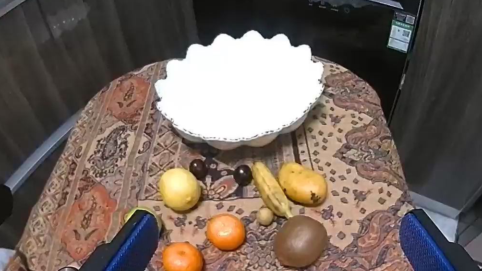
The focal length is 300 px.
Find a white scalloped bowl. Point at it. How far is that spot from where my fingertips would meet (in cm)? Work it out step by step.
Where the fingertips would meet: pixel (280, 206), depth ~ 12.9 cm
White scalloped bowl: pixel (248, 90), depth ~ 56.0 cm
Forward = object depth - fingertip depth = 56.0 - 12.9 = 43.1 cm
Right of the fingertips ~ -5.7 cm
Down from the fingertips ~ -10.1 cm
Distance = sqrt(forward**2 + right**2 + down**2) = sqrt(43.1**2 + (-5.7)**2 + (-10.1)**2) = 44.6 cm
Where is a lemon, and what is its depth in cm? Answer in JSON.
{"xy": [179, 185], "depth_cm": 36.4}
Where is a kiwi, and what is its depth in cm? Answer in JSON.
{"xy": [302, 238], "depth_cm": 31.3}
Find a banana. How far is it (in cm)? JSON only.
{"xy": [270, 190], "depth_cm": 38.1}
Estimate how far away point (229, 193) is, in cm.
41.1
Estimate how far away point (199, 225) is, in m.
0.37
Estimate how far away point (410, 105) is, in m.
0.65
